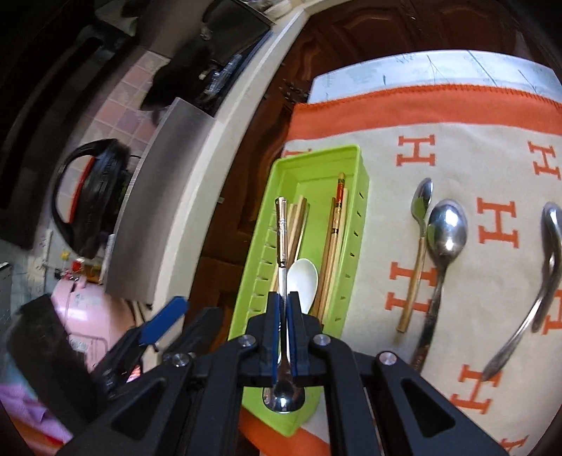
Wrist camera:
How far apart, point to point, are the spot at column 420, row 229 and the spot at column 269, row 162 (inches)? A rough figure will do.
13 inches
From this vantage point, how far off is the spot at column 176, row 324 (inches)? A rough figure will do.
11 inches
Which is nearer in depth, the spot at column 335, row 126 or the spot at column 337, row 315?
The spot at column 337, row 315
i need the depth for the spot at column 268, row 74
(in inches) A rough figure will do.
13 inches
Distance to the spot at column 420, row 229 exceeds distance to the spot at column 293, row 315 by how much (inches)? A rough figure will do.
3 inches
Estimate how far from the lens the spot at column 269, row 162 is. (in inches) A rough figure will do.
16 inches
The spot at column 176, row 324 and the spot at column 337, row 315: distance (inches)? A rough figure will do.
10 inches
